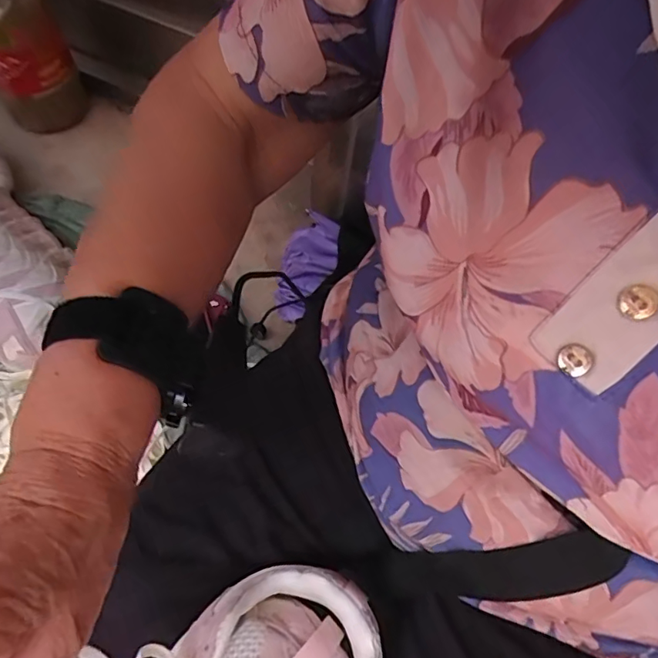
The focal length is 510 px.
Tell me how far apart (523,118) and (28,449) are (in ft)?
0.750

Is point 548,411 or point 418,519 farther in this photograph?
point 418,519

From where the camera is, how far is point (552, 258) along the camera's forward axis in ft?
0.645

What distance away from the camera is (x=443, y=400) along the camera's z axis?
284 millimetres

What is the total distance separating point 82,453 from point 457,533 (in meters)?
0.208

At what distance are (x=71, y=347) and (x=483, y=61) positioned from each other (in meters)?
0.193

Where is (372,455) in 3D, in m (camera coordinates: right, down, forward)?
(0.029, 0.083, 0.336)

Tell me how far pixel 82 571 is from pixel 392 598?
24.9 cm

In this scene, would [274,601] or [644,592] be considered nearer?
[644,592]

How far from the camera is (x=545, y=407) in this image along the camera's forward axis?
0.684ft

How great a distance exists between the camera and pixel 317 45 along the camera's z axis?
222mm

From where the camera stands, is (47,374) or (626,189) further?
(47,374)

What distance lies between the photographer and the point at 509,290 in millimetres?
204

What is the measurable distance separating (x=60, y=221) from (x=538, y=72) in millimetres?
920

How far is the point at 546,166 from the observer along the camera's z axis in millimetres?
191

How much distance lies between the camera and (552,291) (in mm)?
196

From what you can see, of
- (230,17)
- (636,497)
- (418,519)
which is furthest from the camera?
(418,519)

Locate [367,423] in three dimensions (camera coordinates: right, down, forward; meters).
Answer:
(0.025, 0.061, 0.330)

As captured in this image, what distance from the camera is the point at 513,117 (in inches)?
7.50

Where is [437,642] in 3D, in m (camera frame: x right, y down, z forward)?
(0.068, 0.196, 0.321)

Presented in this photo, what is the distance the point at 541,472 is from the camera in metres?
0.238

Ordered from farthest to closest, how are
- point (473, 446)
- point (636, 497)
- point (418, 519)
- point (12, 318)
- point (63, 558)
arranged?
point (12, 318)
point (418, 519)
point (473, 446)
point (636, 497)
point (63, 558)

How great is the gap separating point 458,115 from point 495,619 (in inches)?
11.53
